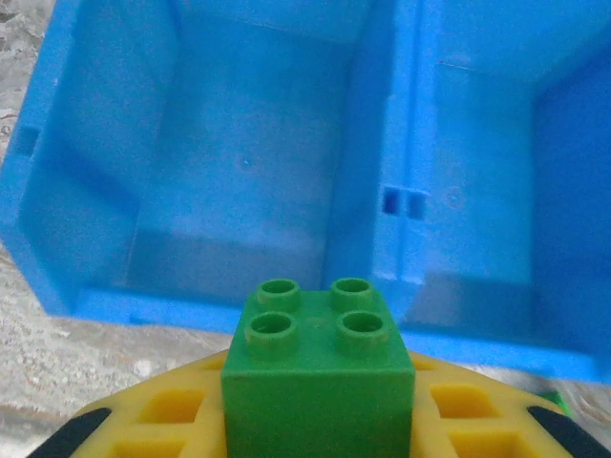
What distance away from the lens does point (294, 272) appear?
0.821ft

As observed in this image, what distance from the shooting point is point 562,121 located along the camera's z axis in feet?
0.90

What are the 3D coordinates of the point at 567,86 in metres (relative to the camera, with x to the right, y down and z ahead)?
(0.190, -0.106, 0.273)

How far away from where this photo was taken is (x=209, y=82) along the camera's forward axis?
0.27 metres

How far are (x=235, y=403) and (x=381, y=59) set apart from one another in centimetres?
18.2

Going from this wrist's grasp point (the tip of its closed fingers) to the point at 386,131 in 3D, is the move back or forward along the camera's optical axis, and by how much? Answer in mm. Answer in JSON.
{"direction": "forward", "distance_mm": 68}

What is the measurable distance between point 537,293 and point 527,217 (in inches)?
2.24

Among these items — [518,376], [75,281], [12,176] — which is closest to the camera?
[12,176]

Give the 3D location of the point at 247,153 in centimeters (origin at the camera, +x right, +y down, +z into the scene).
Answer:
(-4.4, -5.4, 26.2)

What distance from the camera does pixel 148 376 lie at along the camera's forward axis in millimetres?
230

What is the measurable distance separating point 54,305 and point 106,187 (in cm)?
6.2

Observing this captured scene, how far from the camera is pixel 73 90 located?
15.3 centimetres

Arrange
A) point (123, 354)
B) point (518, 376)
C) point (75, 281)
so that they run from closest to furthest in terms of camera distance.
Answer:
point (75, 281)
point (123, 354)
point (518, 376)

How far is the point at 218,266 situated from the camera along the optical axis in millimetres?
245

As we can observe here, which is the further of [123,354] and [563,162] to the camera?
[563,162]

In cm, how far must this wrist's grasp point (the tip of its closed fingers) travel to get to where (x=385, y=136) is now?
10.5

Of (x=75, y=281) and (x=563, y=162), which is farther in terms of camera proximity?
(x=563, y=162)

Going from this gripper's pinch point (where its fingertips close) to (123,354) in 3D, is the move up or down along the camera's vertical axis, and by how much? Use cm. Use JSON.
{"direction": "down", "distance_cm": 4.3}

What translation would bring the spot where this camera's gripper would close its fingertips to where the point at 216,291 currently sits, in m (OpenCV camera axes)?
(-0.062, 0.005, 0.149)

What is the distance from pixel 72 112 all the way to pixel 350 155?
144 mm

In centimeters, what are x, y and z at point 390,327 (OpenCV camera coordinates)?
(1.6, 2.0, 7.5)

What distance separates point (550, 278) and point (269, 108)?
23.4 cm

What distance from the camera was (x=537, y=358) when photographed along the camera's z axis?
0.20 metres

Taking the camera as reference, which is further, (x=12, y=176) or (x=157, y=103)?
(x=157, y=103)

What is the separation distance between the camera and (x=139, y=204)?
238 millimetres

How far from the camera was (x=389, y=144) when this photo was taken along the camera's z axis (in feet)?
0.52

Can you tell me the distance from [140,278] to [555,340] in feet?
0.90
